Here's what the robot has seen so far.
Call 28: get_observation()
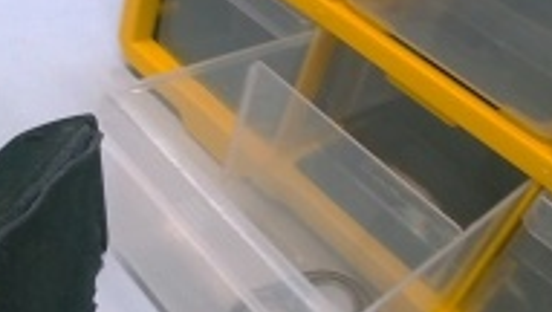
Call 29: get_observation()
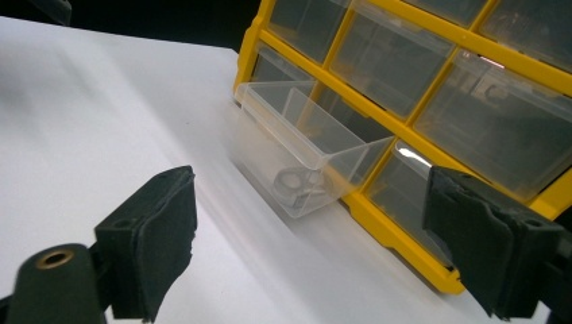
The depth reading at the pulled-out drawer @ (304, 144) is 24 cm.
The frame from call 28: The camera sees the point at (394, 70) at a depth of 27 cm.
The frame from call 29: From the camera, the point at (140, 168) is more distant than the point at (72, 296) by 23 cm.
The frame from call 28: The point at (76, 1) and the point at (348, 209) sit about 29 cm from each other.
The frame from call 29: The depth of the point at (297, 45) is 37 cm.
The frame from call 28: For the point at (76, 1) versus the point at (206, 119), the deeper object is the point at (76, 1).
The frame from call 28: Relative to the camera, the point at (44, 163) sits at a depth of 8 cm.
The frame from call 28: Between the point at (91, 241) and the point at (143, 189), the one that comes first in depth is the point at (91, 241).
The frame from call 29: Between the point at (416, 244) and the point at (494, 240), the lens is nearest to the point at (494, 240).
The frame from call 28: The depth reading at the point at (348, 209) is 26 cm.
